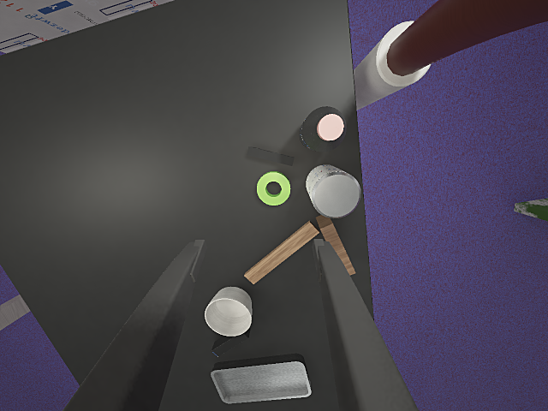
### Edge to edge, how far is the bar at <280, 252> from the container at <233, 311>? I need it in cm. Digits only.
3.4

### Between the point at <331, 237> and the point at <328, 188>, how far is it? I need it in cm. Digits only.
11.4

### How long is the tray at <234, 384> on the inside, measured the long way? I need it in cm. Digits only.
24.6

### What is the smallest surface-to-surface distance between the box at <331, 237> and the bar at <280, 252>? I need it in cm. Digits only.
0.6

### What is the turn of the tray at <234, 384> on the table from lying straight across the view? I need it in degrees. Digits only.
14

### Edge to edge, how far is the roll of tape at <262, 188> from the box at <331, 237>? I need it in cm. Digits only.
7.5

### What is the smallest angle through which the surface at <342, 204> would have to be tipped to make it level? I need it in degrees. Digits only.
0

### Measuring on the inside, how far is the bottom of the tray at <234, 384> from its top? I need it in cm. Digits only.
1.3

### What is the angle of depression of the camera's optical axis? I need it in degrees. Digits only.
73

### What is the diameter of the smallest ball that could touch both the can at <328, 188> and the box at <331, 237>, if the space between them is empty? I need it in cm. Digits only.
2.6

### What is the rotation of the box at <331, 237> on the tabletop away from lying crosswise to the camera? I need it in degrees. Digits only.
63

